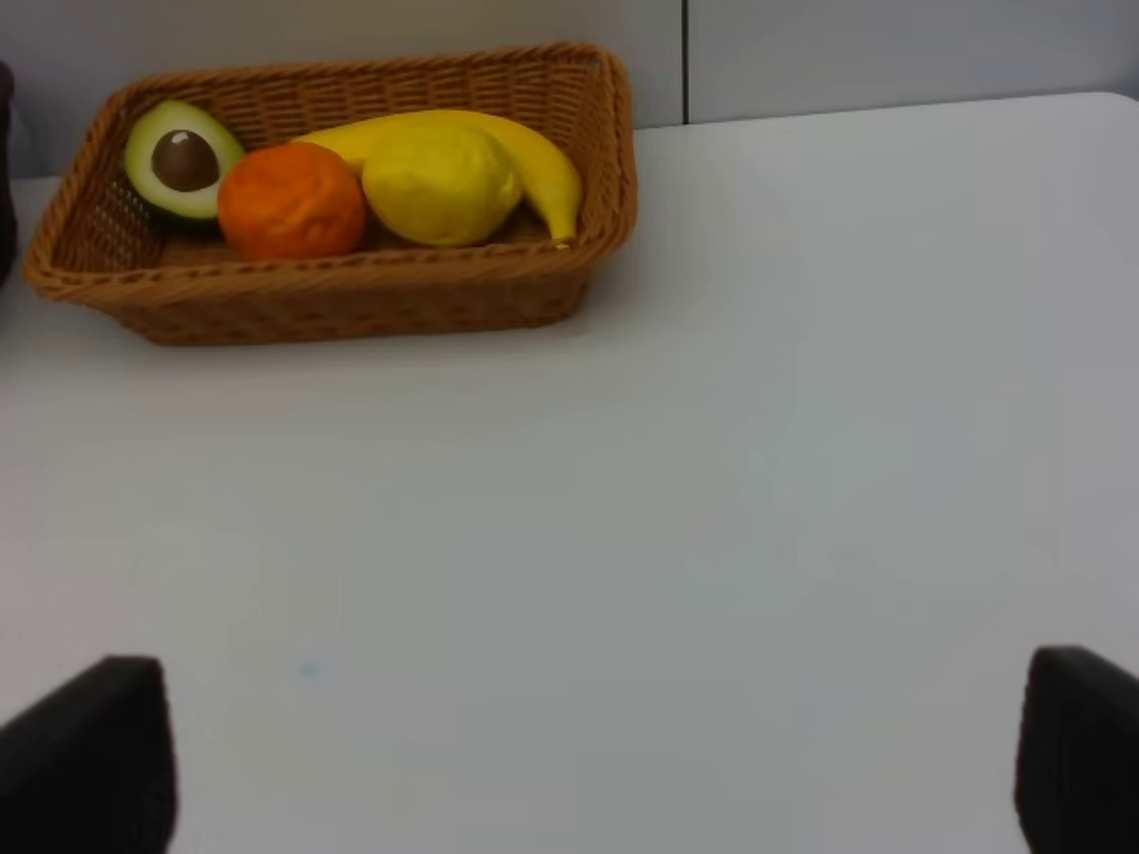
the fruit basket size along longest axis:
30 cm
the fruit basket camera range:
51 cm
